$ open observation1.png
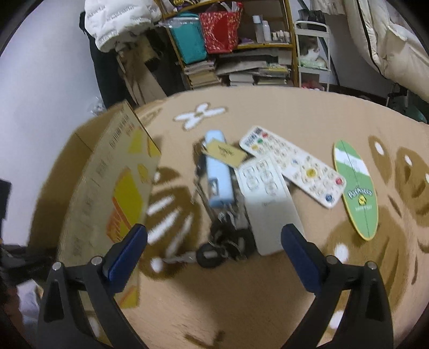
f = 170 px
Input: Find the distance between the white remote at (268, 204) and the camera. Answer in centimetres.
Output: approximately 15.7 cm
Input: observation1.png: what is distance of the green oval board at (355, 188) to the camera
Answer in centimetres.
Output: approximately 14.4 cm
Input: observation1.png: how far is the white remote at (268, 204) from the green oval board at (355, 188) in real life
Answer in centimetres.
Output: approximately 11.7 cm
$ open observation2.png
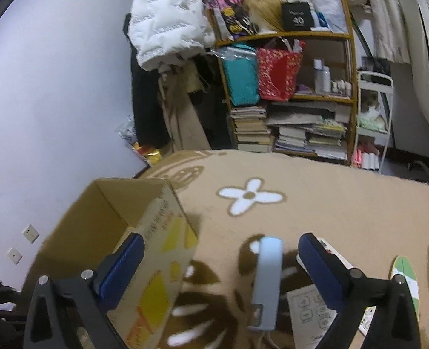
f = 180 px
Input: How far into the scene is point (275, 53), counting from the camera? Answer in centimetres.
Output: approximately 63.4 cm
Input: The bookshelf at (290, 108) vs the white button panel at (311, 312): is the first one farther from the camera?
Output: yes
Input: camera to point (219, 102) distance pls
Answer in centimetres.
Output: approximately 106.4 cm
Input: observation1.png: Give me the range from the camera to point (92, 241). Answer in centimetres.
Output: approximately 11.0 cm
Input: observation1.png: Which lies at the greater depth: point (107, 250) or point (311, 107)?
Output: point (311, 107)
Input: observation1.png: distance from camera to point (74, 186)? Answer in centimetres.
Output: approximately 20.6 cm
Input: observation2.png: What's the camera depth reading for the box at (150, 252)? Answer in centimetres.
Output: approximately 14.4 cm
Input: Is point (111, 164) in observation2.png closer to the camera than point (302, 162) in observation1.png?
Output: no
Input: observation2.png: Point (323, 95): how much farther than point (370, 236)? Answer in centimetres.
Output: approximately 55.1 cm
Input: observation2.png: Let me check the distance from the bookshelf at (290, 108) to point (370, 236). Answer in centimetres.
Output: approximately 89.8 cm
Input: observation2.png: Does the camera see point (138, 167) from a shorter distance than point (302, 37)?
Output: no
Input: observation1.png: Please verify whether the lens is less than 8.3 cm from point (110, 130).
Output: no
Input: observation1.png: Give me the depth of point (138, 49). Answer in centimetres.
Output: approximately 68.4 cm
